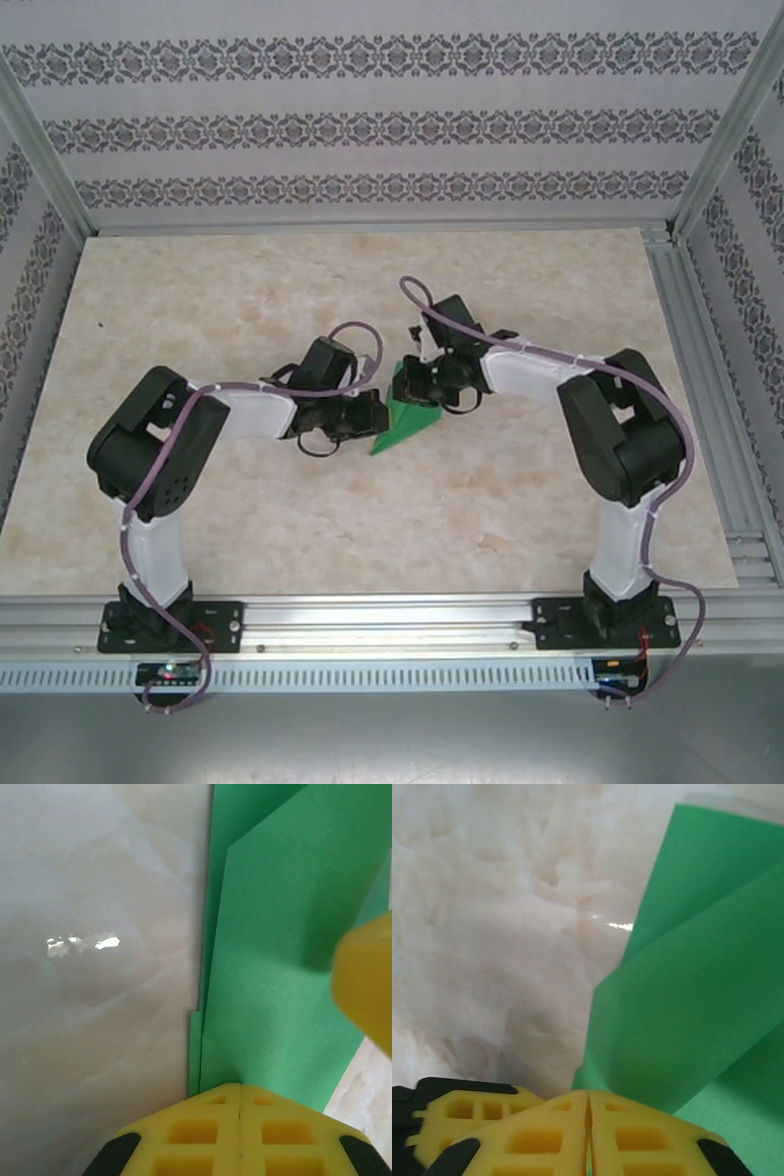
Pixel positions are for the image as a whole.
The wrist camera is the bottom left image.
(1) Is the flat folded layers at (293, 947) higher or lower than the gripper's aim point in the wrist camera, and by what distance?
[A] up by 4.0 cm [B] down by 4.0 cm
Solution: [A] up by 4.0 cm
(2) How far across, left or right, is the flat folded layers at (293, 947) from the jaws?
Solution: right by 1.5 cm
